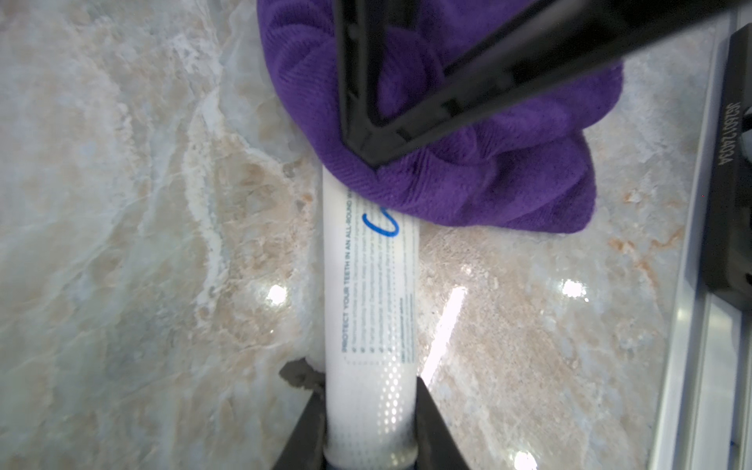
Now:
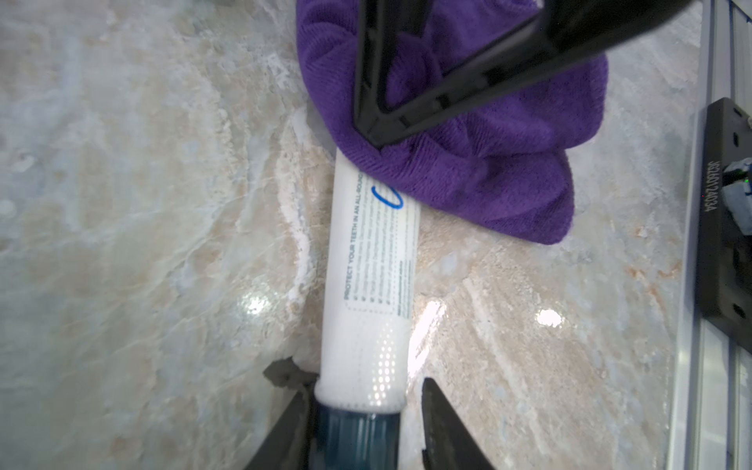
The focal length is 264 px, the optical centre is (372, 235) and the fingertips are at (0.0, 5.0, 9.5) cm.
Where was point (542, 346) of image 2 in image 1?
[498, 337]
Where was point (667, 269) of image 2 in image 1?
[665, 237]
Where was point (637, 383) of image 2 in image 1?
[617, 372]
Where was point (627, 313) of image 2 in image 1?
[609, 293]
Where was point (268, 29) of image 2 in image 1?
[173, 7]
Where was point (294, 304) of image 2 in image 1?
[204, 309]
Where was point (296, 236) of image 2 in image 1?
[205, 236]
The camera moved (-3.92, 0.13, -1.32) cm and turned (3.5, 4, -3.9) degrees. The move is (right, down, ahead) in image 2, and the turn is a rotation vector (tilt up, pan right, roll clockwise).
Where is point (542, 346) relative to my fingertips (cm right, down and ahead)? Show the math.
In image 1: (498, 337)
Lens distortion: small
Without the rotation = (498, 337) rotated by (-3.5, -4, 3.9) degrees = (471, 360)
Shift in x = 471 - 542 = -71 px
Pixels from centre = 471 - 372 = 99 px
Depth = (focal length × move right - pixels from centre × move ahead) / shift = (264 × (-3.92) - 99 × (-1.32)) / (-71) = (-1034.88 - (-130.68)) / (-71) = -904.2 / (-71) = 12.7 cm
Right of the camera ≈ 8.2 cm
Down from the camera ≈ 5.0 cm
From the fingertips = (right, down, depth) - fingertips = (8.2, 5.0, 12.7) - (0.0, 5.0, 9.5) = (8.2, 0.0, 3.2) cm
Between the fingers? no
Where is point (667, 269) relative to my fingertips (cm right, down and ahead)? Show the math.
In image 1: (665, 237)
Lens distortion: small
Without the rotation = (665, 237) rotated by (-3.5, -4, 3.9) degrees = (627, 270)
Shift in x = 627 - 667 = -40 px
Pixels from centre = 627 - 372 = 255 px
Depth = (focal length × move right - pixels from centre × move ahead) / shift = (264 × (-3.92) - 255 × (-1.32)) / (-40) = (-1034.88 - (-336.6)) / (-40) = -698.28 / (-40) = 17.5 cm
Right of the camera ≈ 19.7 cm
Down from the camera ≈ 2.1 cm
From the fingertips = (right, down, depth) - fingertips = (19.7, 2.1, 17.5) - (0.0, 5.0, 9.5) = (19.7, -2.9, 8.0) cm
Between the fingers? no
